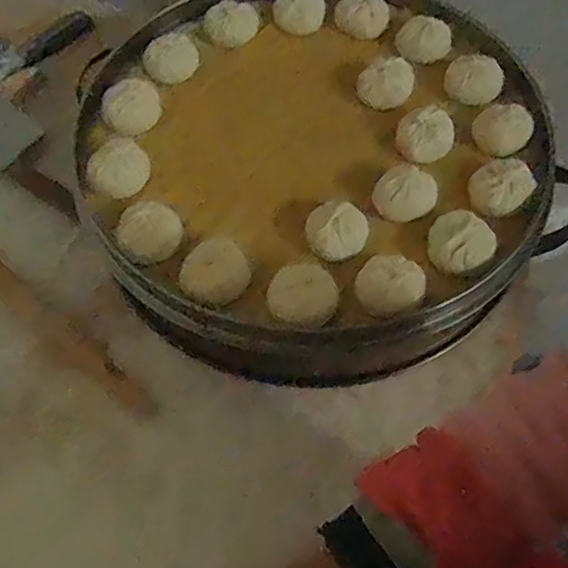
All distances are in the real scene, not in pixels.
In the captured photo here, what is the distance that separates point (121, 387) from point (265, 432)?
15.0cm

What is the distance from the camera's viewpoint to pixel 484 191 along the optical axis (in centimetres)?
56.6

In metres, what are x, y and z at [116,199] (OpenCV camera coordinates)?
(-0.167, -0.084, 0.581)

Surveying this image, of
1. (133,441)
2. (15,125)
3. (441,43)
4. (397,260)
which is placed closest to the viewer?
(397,260)

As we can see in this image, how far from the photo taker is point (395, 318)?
0.533 metres

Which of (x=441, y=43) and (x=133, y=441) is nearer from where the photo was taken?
(x=133, y=441)

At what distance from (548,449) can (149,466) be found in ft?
1.253

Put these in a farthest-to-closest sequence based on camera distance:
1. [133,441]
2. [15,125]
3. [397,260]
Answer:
[15,125]
[133,441]
[397,260]

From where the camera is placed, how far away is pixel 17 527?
0.518 meters

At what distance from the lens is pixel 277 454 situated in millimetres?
574

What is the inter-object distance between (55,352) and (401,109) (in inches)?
17.87

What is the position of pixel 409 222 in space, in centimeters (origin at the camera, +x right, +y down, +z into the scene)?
(12.1, -5.9, 56.6)

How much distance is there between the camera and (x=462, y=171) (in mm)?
639

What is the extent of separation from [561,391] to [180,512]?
378mm

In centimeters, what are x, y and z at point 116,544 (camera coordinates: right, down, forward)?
(-15.3, 23.7, 53.6)

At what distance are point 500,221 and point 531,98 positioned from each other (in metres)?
0.172

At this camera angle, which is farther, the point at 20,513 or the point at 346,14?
the point at 346,14

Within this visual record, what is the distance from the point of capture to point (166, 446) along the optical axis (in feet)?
1.885

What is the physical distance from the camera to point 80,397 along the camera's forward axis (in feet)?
1.881

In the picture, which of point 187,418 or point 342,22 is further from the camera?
point 342,22

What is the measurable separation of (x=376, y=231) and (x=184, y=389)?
0.814 ft

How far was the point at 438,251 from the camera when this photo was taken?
0.547 meters

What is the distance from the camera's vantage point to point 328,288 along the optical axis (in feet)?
1.752
